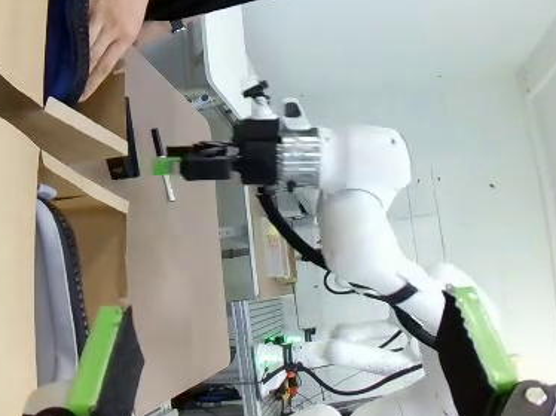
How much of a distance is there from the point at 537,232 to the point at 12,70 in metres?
3.34

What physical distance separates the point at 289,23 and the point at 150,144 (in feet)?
7.20

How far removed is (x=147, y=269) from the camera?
2.744 ft

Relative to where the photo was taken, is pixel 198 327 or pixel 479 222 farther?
pixel 479 222

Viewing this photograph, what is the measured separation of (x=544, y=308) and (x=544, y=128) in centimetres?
113.7

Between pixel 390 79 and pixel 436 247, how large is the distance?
3.753 feet

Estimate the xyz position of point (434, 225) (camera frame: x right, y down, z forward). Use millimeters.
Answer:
(968, 113, 3238)

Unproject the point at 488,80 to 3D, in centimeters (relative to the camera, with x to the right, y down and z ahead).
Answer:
(144.5, -85.1, 342.7)

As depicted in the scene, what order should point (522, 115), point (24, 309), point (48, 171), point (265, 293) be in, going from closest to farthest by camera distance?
1. point (24, 309)
2. point (48, 171)
3. point (265, 293)
4. point (522, 115)

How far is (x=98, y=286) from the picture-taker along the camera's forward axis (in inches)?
22.89

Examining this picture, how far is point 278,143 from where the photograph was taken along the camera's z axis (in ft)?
2.31

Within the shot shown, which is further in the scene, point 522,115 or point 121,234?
point 522,115

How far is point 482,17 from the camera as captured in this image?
282.4cm

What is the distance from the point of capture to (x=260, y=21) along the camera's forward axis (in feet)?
9.44

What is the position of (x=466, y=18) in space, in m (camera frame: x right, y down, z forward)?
(1.095, -1.079, 2.853)

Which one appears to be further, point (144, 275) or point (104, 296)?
point (144, 275)

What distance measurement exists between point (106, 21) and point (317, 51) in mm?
2710

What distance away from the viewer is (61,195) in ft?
1.77

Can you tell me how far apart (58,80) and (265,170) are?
29.7cm

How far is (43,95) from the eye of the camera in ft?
1.58

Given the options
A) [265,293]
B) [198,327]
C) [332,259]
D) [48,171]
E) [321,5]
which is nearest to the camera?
[48,171]

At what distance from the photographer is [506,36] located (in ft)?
9.84

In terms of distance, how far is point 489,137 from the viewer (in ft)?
10.95
